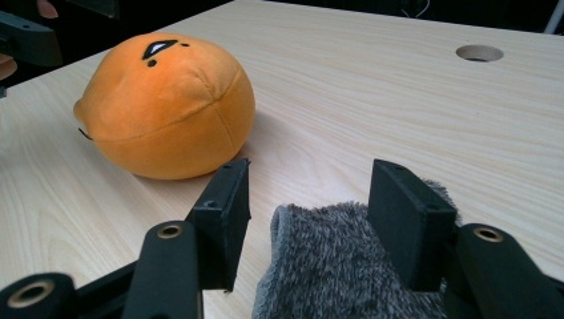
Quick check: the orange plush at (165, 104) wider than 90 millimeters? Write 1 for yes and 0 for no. 1
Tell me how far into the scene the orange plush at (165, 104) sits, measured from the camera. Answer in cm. 18.3 centimeters
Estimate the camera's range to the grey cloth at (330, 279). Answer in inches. 5.5 inches
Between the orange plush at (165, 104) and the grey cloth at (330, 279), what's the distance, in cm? 14.1 centimeters
